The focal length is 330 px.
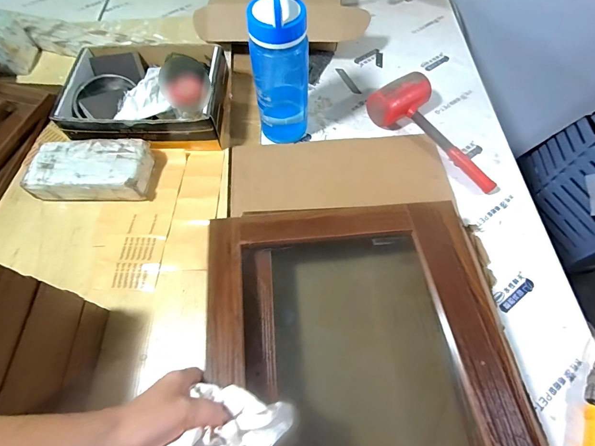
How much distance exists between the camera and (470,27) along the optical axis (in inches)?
40.74

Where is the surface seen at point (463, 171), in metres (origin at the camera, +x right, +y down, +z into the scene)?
(0.341, -0.106, 0.670)

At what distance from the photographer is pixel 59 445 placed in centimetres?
25.2

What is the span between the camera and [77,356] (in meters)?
0.448

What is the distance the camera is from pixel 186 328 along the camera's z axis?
519mm

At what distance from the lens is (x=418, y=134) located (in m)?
0.719

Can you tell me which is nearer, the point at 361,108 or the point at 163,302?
the point at 163,302

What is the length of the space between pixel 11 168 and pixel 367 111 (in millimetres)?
768

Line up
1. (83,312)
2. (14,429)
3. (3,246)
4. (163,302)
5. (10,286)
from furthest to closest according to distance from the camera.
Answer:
(3,246) → (163,302) → (83,312) → (10,286) → (14,429)

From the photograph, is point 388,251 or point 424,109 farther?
point 424,109

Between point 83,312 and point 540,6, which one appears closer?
point 83,312

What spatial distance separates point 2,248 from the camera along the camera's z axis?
594mm

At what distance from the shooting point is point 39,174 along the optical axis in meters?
0.600

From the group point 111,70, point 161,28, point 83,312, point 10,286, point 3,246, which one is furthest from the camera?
point 161,28

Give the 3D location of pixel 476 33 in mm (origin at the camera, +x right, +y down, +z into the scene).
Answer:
(578, -613, 1054)

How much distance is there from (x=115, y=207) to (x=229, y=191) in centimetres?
22.0

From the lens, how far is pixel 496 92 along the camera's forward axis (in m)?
1.232

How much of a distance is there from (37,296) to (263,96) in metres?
0.464

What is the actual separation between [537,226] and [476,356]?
358 millimetres

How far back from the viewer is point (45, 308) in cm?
40.0

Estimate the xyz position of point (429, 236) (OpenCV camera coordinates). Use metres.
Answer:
(0.198, 0.021, 0.488)

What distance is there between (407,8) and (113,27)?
80.9 cm

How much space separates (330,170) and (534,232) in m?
0.404
